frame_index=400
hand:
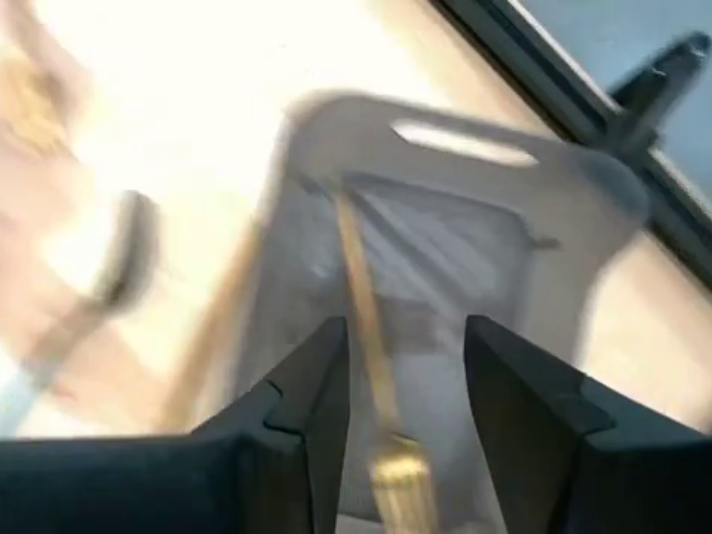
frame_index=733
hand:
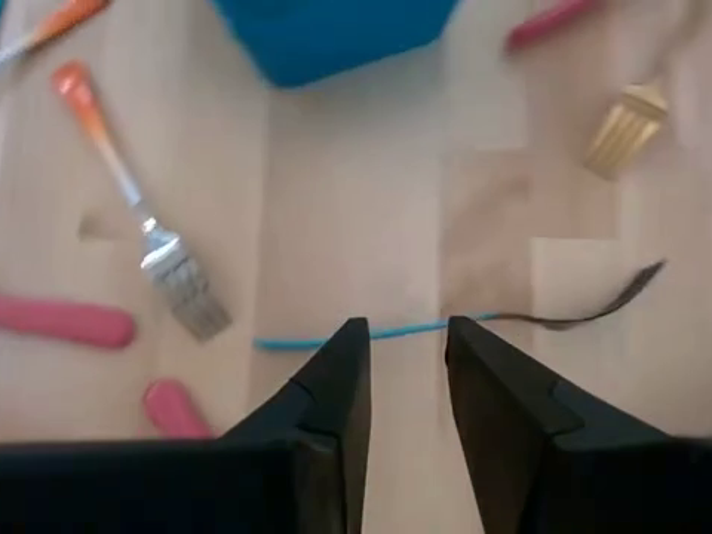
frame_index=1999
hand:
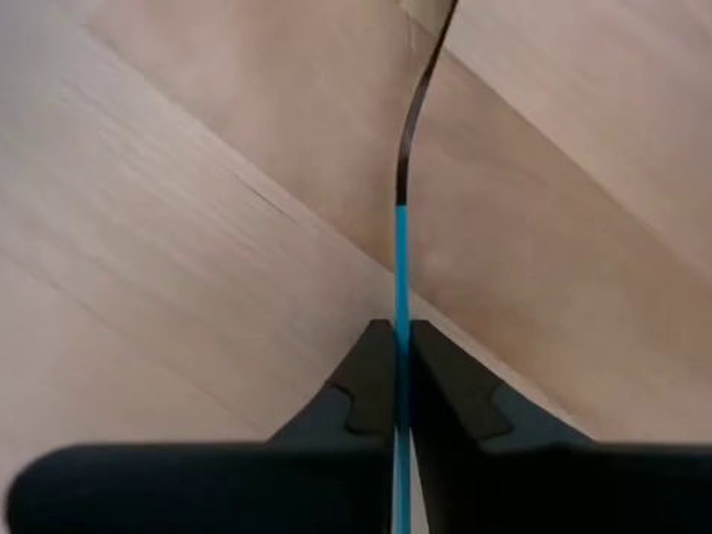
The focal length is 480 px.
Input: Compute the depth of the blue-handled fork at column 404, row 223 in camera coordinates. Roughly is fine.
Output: Roughly 107 millimeters.
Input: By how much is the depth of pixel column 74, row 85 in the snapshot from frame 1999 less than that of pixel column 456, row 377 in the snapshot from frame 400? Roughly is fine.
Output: 158 millimeters.
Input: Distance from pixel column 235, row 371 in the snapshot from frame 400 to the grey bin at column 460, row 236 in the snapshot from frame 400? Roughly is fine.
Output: Roughly 139 millimeters.
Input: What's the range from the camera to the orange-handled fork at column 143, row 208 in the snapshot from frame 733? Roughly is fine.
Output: Roughly 251 millimeters.
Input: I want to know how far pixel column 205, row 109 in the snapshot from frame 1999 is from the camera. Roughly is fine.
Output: Roughly 101 millimeters.
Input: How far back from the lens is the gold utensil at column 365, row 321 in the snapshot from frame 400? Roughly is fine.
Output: Roughly 255 millimeters.
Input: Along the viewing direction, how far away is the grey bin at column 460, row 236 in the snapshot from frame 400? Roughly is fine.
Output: Roughly 259 millimeters.
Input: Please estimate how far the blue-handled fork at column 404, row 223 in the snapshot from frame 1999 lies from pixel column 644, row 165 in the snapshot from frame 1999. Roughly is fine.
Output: Roughly 60 millimeters.
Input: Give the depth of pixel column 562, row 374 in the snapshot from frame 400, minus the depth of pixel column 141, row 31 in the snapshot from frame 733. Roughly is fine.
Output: -194 millimeters.
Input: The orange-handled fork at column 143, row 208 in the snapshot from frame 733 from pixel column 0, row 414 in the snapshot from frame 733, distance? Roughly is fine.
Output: Roughly 123 millimeters.
